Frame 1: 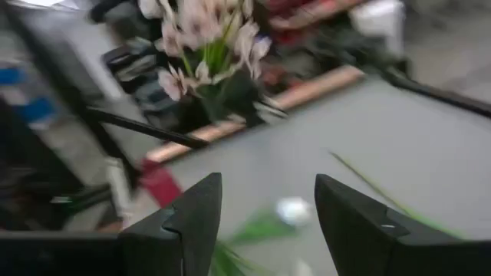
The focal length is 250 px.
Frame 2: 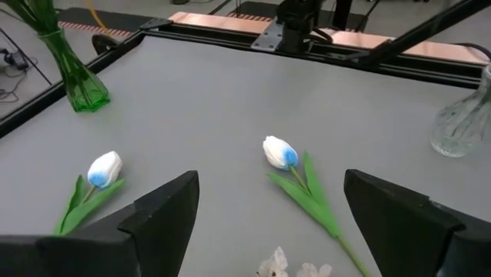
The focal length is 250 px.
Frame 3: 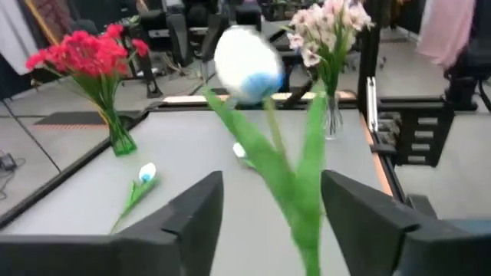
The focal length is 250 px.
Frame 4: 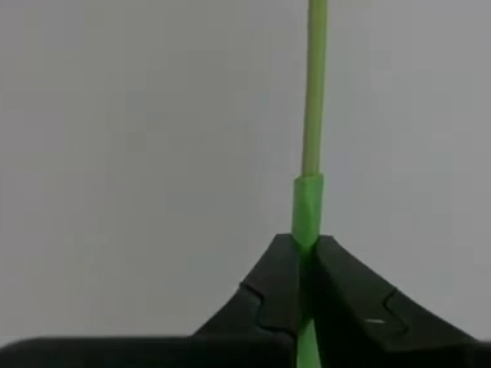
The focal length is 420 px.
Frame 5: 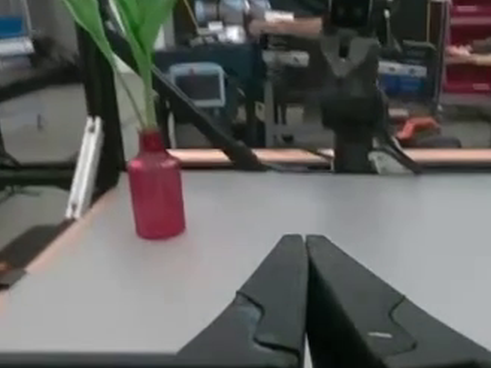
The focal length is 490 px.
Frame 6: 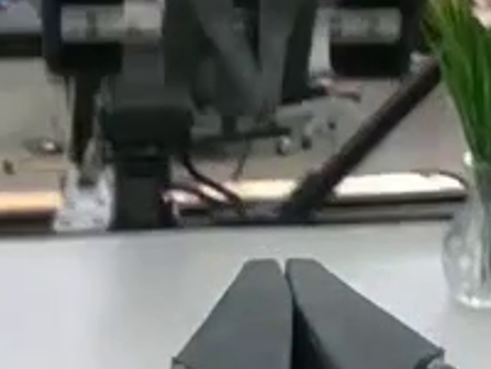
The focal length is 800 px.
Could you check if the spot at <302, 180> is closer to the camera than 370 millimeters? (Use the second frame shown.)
yes

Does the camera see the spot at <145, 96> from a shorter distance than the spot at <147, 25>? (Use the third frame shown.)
no

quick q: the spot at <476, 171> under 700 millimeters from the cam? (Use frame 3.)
no

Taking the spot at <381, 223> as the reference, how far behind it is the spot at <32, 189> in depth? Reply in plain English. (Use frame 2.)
It's 236 millimeters deeper.

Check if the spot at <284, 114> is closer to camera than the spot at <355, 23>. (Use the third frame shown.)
no

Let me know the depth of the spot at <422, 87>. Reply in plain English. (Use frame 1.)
556 millimeters, roughly.

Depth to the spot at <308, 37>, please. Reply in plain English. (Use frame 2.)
Its depth is about 475 millimeters.

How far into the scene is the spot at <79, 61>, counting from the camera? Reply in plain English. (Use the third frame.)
I'd say 547 millimeters.

